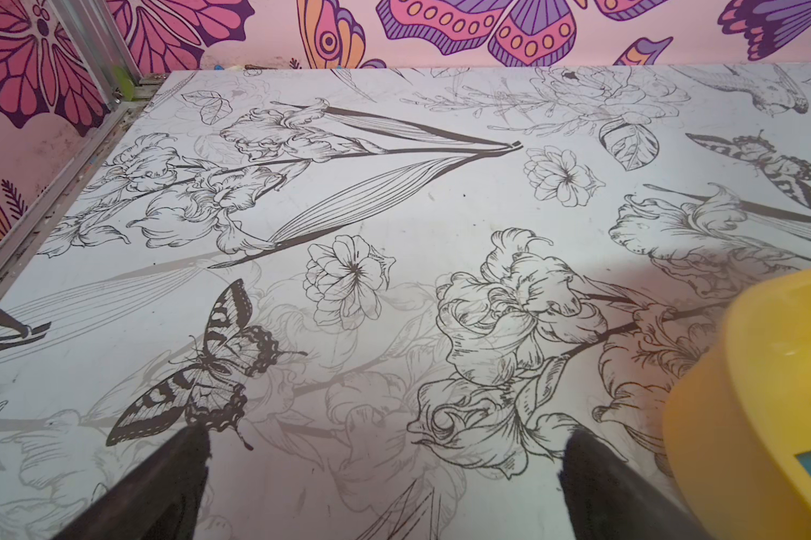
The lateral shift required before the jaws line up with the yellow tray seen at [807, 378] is 20 centimeters right.
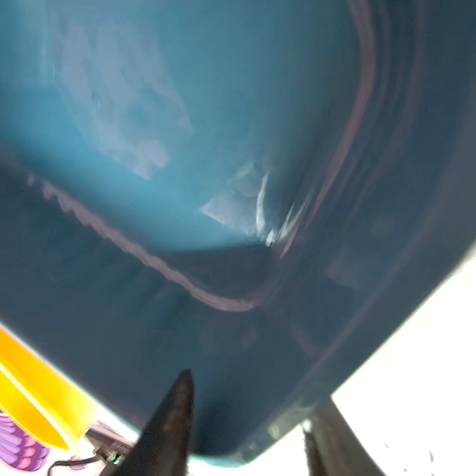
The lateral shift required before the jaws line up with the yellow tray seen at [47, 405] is 13 centimeters left.
